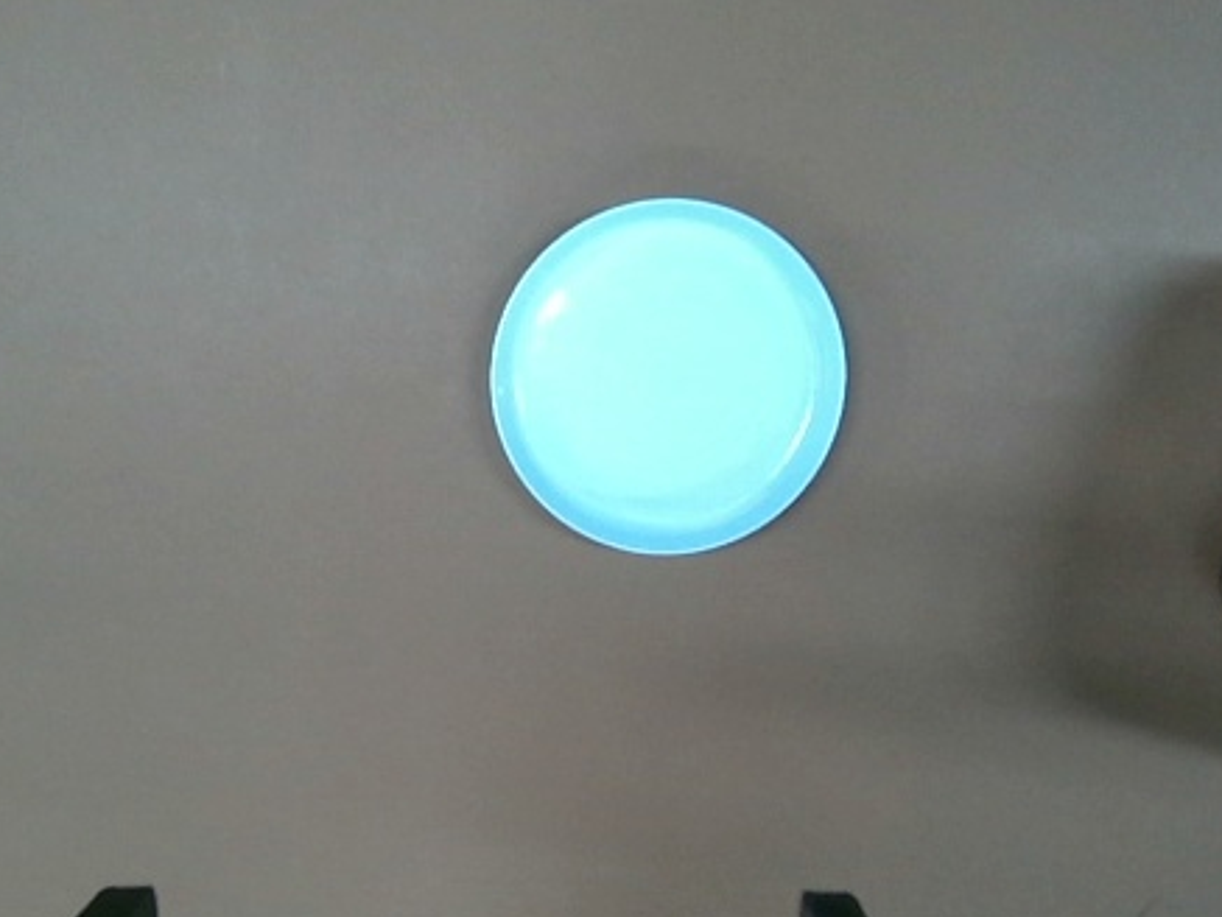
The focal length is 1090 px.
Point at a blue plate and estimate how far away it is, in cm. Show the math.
Location: (669, 356)
Edge pixels: (668, 199), (668, 552)
Apparent span = 552 - 199 = 353 px
Actual span: about 18.5 cm
Depth = focal length * actual span / apparent span = 1090 * 18.5 / 353 = 57.1 cm
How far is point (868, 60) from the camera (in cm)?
55.2
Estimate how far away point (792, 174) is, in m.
0.565
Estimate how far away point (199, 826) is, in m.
0.654
